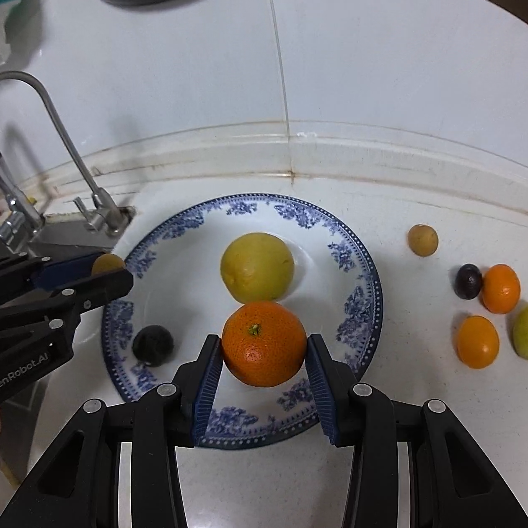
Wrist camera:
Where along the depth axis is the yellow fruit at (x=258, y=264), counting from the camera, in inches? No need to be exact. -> about 6 in
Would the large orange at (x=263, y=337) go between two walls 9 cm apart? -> yes
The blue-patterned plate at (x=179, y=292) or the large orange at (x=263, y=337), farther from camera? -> the blue-patterned plate
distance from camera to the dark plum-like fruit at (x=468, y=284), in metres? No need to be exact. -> about 0.15 m
